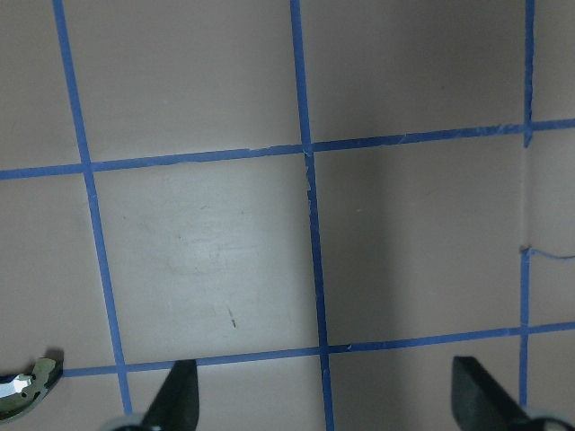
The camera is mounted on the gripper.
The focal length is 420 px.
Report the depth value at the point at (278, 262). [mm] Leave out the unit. 474
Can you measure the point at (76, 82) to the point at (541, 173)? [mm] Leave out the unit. 511
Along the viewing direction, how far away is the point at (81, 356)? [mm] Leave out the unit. 488
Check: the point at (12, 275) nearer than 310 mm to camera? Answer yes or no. No
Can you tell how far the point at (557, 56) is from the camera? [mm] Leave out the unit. 441
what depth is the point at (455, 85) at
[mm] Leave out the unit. 443
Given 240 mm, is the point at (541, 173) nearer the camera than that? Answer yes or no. No
